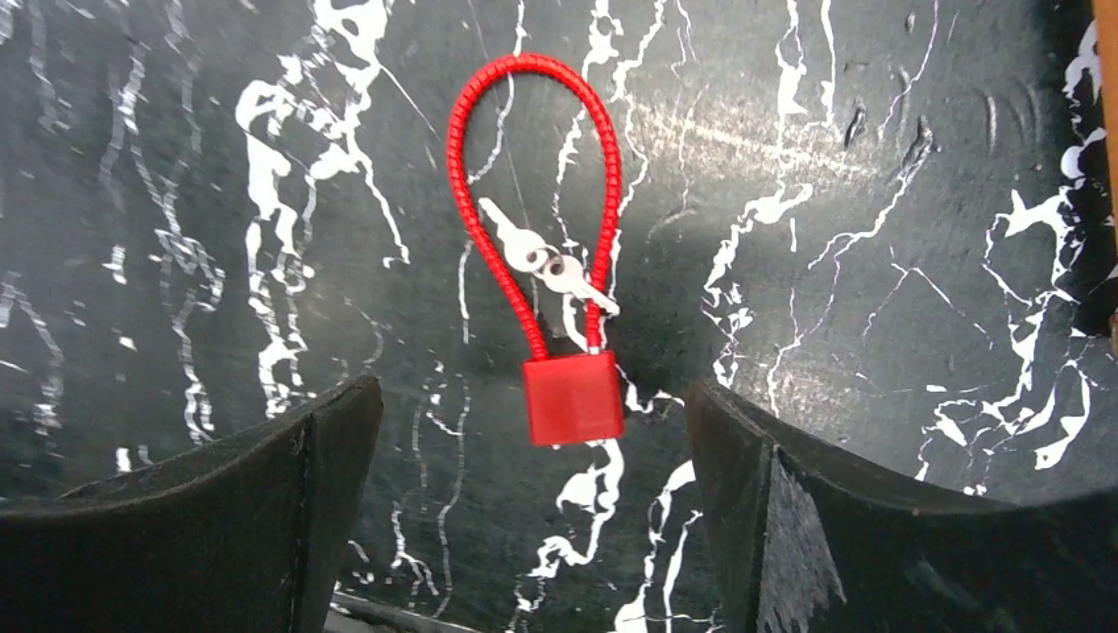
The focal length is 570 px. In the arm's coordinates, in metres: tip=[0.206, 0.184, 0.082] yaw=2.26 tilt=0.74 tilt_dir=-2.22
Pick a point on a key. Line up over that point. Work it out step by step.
Key: pixel (560, 276)
Spot straight below the gripper: (574, 338)
Offset right in the picture ≈ -0.004 m
Offset up in the picture ≈ 0.024 m
Picture right, in the arm's axes = (cos(yaw), sin(yaw)) = (cos(2.26), sin(2.26)) = (-0.636, 0.772)
Picture up, in the arm's axes = (-sin(yaw), cos(yaw)) = (-0.772, -0.636)
Move = offset right · picture right + offset up · picture up = -0.004 · (-0.636, 0.772) + 0.024 · (-0.772, -0.636) = (-0.016, -0.018) m
Target = tip + move = (0.206, 0.184) + (-0.016, -0.018) = (0.190, 0.166) m
Length of the move = √((-0.016)² + (-0.018)²) = 0.024 m
Lined up before moving (within 0.02 m)? 0.024 ≥ 0.02, so no
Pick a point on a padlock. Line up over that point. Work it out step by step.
Padlock: pixel (572, 388)
Spot straight below the gripper: (574, 338)
Offset right in the picture ≈ 0.003 m
Offset up in the picture ≈ -0.014 m
Picture right, in the arm's axes = (cos(yaw), sin(yaw)) = (cos(2.26), sin(2.26)) = (-0.636, 0.772)
Picture up, in the arm's axes = (-sin(yaw), cos(yaw)) = (-0.772, -0.636)
Move = offset right · picture right + offset up · picture up = 0.003 · (-0.636, 0.772) + (-0.014) · (-0.772, -0.636) = (0.009, 0.011) m
Target = tip + move = (0.206, 0.184) + (0.009, 0.011) = (0.215, 0.195) m
Length of the move = √(0.009² + 0.011²) = 0.014 m
Lined up before moving (within 0.02 m)? 0.014 < 0.02, so yes
